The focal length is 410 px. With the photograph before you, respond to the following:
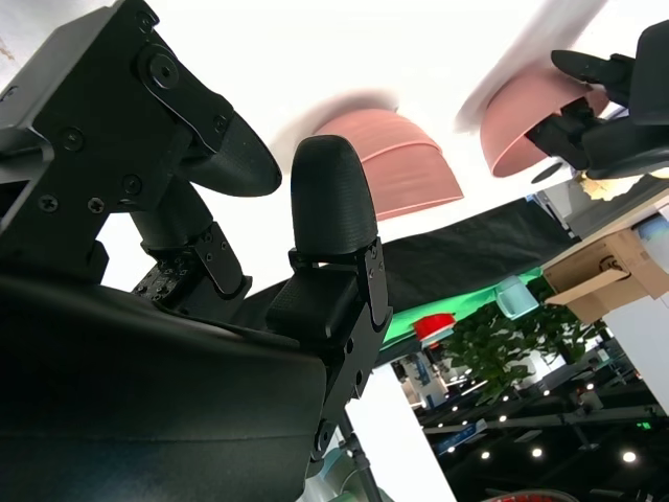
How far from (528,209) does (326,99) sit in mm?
862

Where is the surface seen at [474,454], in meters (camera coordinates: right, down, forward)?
(1.600, 2.346, 4.792)

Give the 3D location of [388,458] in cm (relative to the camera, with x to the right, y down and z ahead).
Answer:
(21.1, 84.8, 170.1)

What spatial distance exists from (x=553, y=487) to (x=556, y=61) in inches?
200.96

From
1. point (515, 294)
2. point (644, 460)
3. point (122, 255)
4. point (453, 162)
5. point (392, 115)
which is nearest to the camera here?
point (392, 115)

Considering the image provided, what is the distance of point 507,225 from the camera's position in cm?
98.0

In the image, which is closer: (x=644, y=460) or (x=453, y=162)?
(x=453, y=162)

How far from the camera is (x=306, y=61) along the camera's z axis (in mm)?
261

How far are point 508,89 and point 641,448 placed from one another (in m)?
4.924

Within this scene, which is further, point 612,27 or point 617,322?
point 617,322

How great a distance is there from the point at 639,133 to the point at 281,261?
418mm

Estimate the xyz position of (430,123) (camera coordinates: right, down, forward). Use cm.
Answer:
(9.3, -13.0, 41.1)

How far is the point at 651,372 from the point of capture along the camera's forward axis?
7.073 ft

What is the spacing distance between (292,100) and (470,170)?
14.72 inches

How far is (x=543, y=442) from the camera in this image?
445.2 centimetres

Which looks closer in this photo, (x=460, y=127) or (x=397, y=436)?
(x=460, y=127)

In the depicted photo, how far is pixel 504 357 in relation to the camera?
3.719m

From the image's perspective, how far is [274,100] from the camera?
28.0 cm

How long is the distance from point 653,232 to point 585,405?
10.221ft

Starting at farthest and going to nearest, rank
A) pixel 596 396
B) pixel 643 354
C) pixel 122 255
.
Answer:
1. pixel 596 396
2. pixel 643 354
3. pixel 122 255

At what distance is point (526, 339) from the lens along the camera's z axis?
3733 mm

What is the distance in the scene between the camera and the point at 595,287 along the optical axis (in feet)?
6.067

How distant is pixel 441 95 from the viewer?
0.373 m
